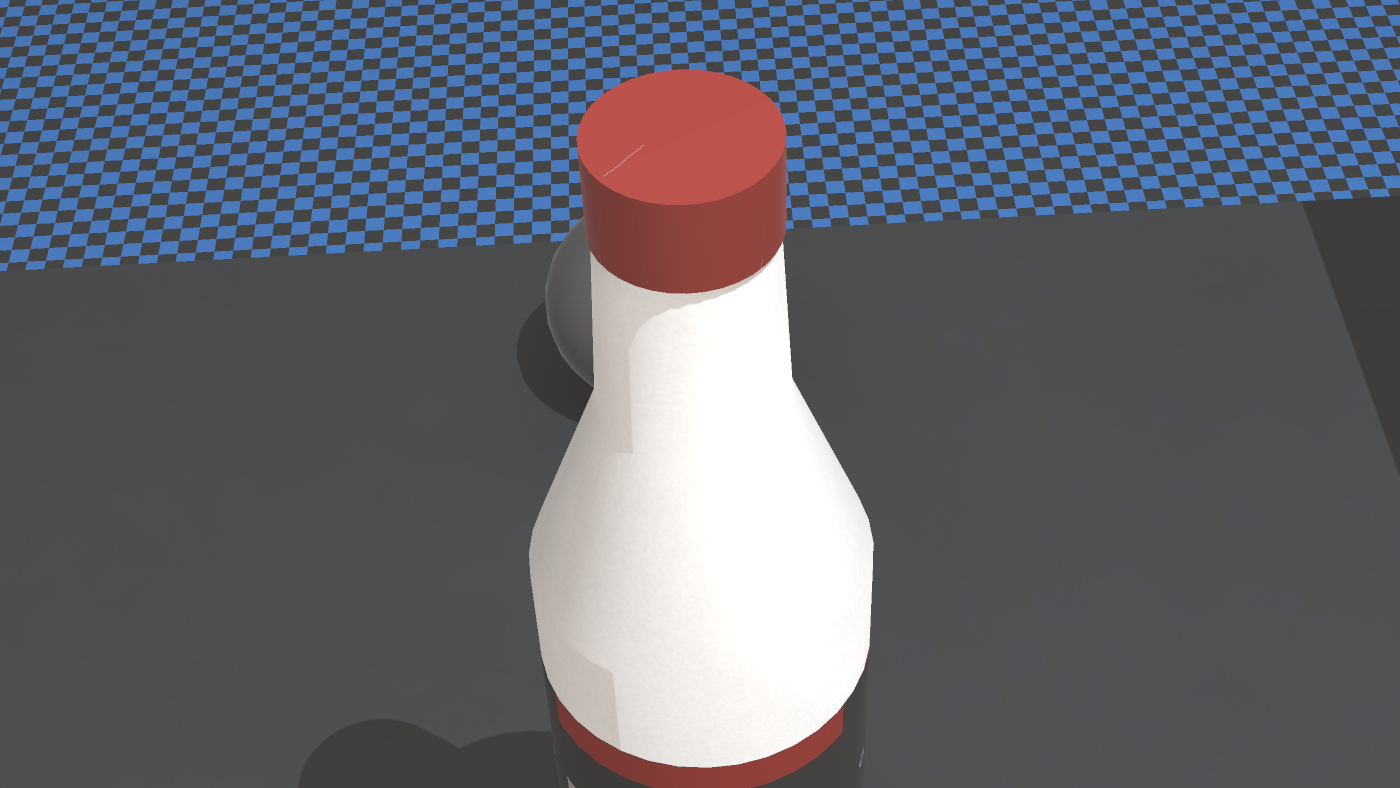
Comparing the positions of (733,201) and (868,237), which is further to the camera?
(868,237)

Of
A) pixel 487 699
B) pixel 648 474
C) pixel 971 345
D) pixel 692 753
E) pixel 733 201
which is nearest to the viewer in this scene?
pixel 733 201

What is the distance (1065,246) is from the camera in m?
0.627

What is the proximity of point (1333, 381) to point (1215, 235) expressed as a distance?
63 mm

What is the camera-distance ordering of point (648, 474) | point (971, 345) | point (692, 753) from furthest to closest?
point (971, 345), point (692, 753), point (648, 474)

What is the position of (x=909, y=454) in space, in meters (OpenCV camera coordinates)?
(0.056, 0.016, 0.574)

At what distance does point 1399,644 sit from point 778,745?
220mm

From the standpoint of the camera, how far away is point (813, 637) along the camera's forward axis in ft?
1.176

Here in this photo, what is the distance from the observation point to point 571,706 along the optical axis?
0.378 m

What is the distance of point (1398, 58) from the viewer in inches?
73.08

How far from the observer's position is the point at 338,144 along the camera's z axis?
1820mm

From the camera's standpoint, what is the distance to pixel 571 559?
357mm

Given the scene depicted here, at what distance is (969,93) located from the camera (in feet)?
6.041

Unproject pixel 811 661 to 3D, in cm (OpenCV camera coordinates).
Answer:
(1.9, 4.5, 36.1)

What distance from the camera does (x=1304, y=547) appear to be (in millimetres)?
548

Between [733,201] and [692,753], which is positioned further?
[692,753]

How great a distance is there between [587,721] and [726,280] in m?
0.101

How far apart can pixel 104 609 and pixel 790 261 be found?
0.215 m

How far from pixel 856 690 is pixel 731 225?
0.373 feet

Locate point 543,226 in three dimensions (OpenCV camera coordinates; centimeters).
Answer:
(-12.6, -13.5, 174.2)

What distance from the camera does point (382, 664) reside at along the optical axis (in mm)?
532

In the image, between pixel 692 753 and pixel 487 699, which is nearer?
pixel 692 753
